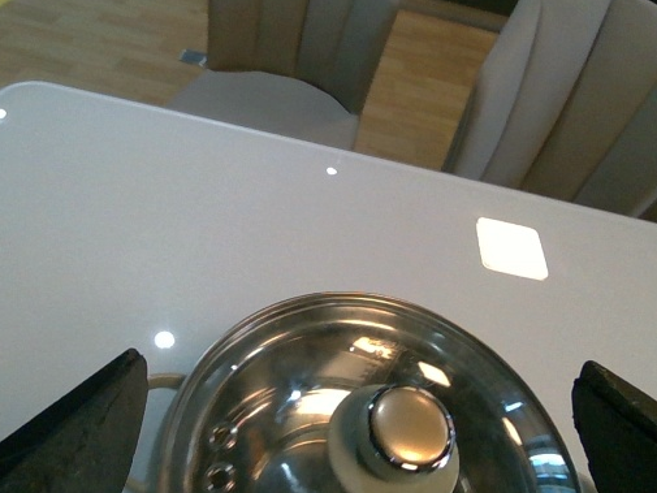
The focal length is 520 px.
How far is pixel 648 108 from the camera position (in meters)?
1.066

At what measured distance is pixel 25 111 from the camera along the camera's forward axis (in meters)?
0.669

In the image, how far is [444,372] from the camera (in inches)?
13.69

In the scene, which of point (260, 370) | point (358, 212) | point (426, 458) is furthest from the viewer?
point (358, 212)

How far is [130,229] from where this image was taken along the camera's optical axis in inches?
22.05

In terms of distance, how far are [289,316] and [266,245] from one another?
25.5cm

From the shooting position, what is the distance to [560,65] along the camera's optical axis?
1.056 meters

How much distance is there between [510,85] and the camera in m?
1.030

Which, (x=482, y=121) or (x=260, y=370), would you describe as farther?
(x=482, y=121)

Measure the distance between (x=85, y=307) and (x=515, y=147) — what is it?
3.125 ft

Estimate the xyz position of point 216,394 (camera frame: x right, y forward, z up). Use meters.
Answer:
(-0.066, 0.301, -0.087)

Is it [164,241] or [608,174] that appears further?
[608,174]

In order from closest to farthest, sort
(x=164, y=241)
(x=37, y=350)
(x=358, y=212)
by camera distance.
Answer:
(x=37, y=350) → (x=164, y=241) → (x=358, y=212)

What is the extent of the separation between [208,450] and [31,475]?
23.5 cm

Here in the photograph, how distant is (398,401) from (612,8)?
1.086 metres

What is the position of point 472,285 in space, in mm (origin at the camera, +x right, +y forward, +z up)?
(166, 604, -45)

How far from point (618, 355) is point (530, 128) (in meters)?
0.666

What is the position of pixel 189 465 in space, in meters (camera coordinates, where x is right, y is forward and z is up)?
(-0.075, 0.271, -0.117)

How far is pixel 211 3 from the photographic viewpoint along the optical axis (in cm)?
128.6

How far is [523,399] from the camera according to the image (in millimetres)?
338

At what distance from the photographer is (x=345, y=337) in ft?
1.131

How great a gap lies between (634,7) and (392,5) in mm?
478

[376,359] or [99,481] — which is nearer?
[99,481]
